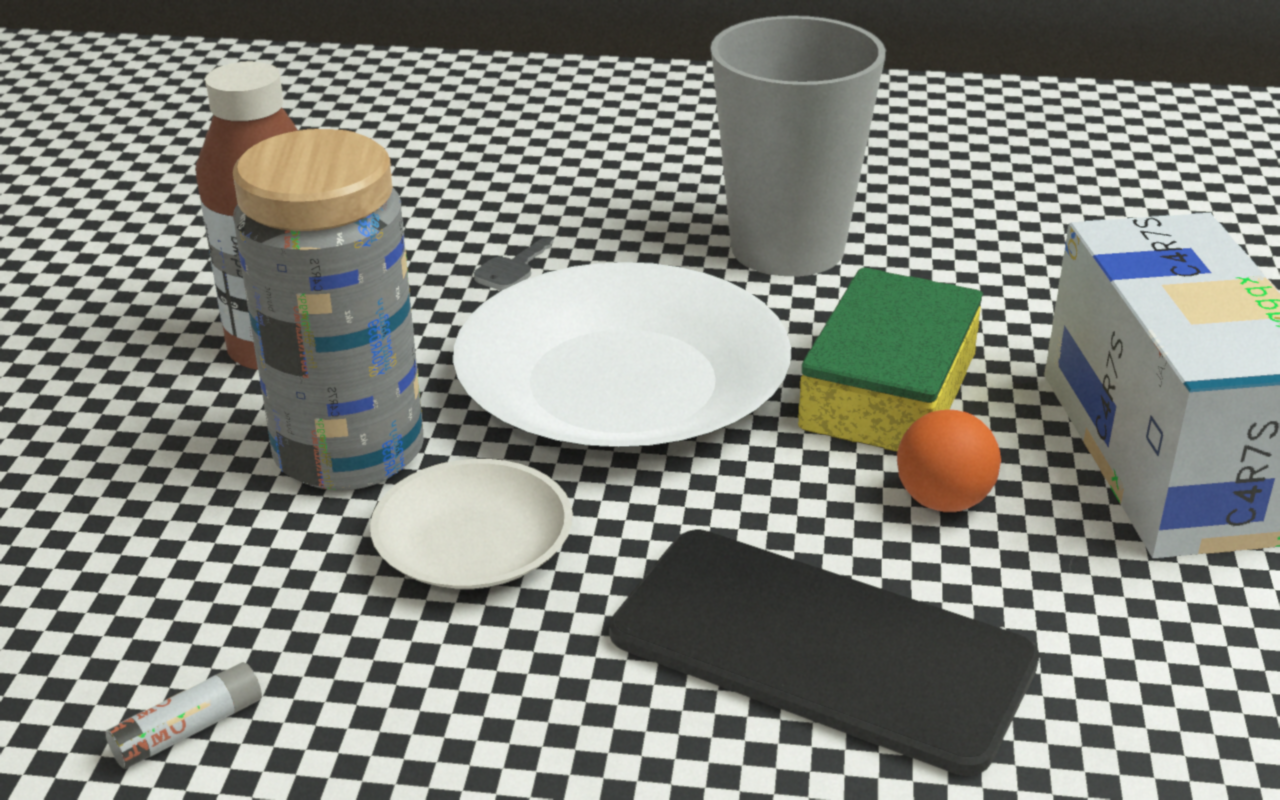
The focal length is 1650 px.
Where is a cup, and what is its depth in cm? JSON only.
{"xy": [793, 136], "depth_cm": 74.8}
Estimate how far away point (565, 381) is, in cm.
71.9
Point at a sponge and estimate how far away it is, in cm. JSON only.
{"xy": [888, 357], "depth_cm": 67.9}
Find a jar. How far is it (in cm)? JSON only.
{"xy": [329, 306], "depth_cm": 60.8}
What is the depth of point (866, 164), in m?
0.898
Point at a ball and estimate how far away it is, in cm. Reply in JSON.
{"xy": [948, 460], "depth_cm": 62.4}
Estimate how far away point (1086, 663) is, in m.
0.579
